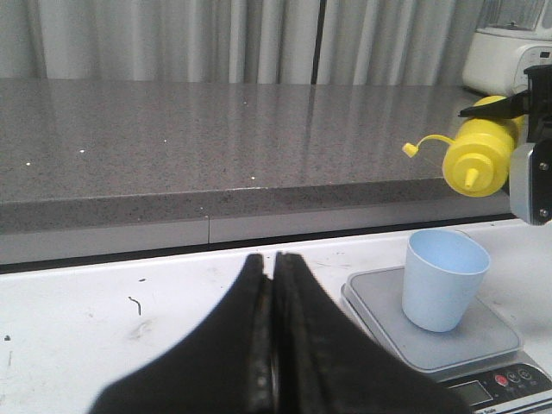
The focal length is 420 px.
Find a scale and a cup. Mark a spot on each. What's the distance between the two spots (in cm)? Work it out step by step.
Scale: pixel (478, 360), depth: about 40.0 cm
Cup: pixel (443, 299), depth: about 39.9 cm
Difference across the image: about 6.5 cm
Depth difference = 40.0 - 39.9 = 0.1 cm
Distance = sqrt(difference across the image^2 + depth difference^2) = sqrt(6.5^2 + 0.1^2) = 6.5 cm
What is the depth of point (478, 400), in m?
0.378
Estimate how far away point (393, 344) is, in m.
0.410
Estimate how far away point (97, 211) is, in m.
0.521
